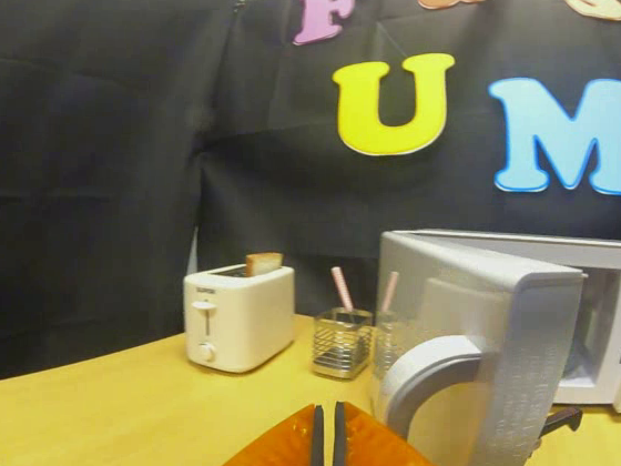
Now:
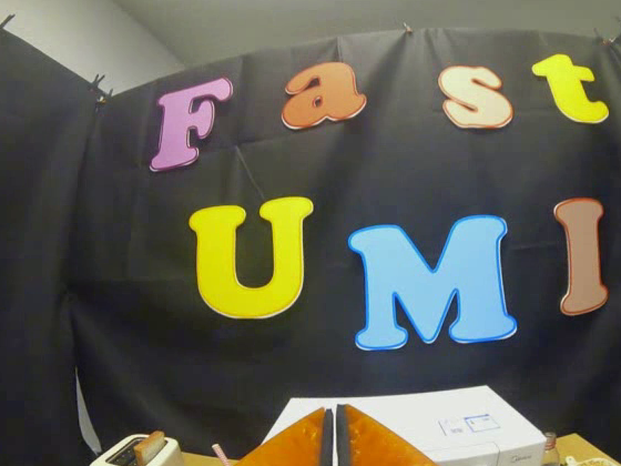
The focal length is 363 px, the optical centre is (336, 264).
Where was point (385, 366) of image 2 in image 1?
[525, 209]
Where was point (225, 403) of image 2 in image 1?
[350, 251]
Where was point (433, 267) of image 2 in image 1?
[571, 117]
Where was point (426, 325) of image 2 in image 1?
[567, 171]
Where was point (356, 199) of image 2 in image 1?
[493, 60]
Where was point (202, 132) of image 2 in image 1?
[343, 13]
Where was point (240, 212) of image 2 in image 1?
[383, 66]
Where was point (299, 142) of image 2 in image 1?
[436, 18]
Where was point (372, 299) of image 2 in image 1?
[512, 140]
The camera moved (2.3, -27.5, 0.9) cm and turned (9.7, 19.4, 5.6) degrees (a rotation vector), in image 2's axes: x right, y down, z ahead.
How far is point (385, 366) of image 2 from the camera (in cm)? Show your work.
In image 1: (525, 209)
Lens distortion: too large to triangulate
Depth ~ 74.4 cm
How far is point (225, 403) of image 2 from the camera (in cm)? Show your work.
In image 1: (350, 251)
Lens distortion: too large to triangulate
Depth ~ 79.5 cm
